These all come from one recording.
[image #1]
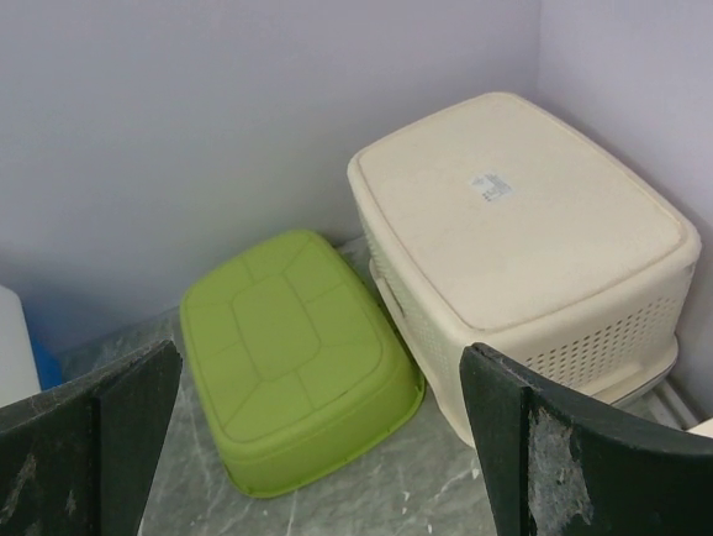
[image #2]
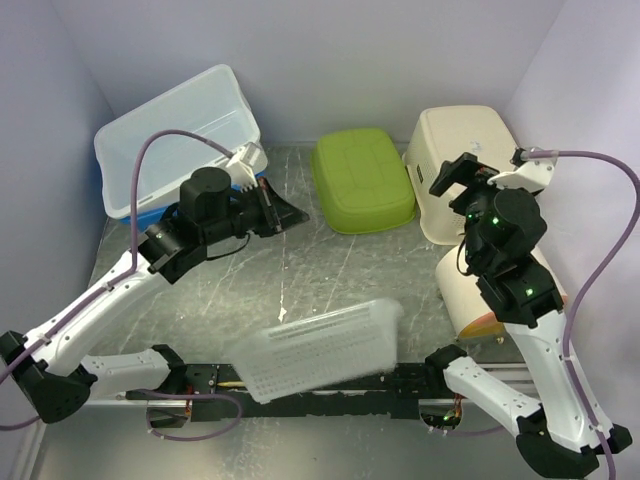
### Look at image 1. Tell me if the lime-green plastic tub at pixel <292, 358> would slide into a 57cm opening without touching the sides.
yep

